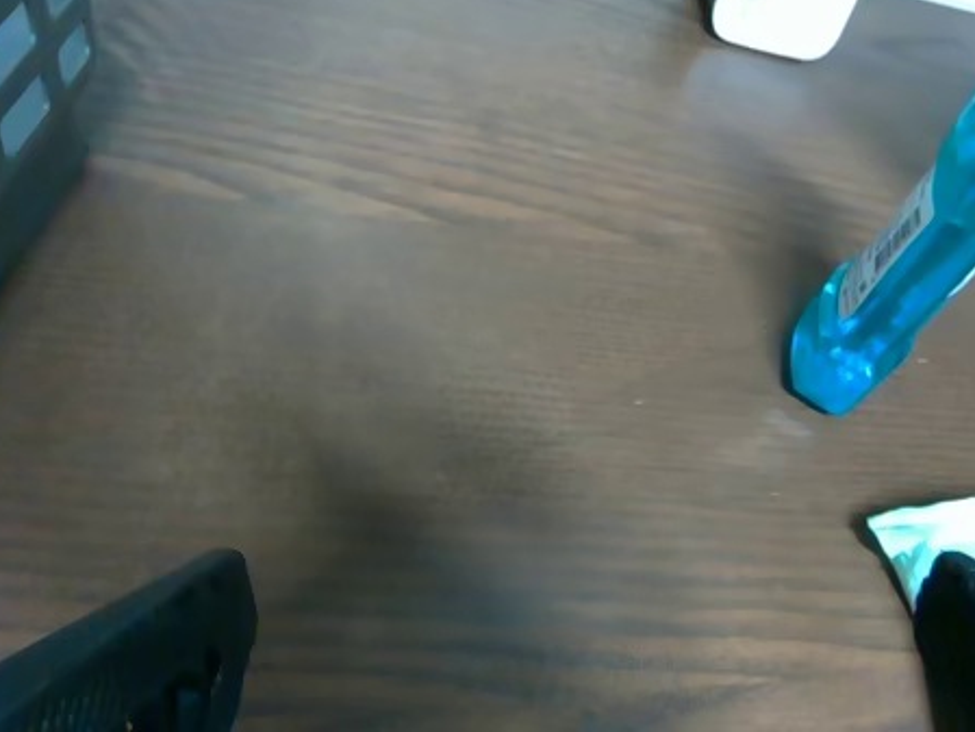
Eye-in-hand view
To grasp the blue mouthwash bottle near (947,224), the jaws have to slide right.
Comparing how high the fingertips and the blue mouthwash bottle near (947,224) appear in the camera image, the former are lower.
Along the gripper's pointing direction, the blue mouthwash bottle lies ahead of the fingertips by 13.6 cm.
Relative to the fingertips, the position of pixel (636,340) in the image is higher.
